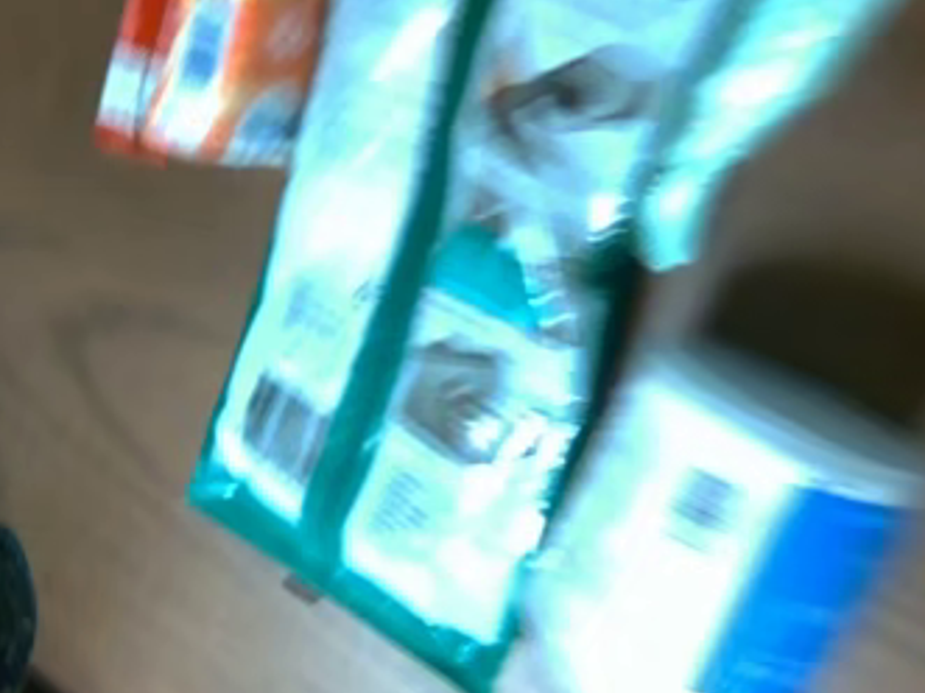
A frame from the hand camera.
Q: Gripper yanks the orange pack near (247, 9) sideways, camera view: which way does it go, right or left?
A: right
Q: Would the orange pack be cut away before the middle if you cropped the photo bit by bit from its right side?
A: no
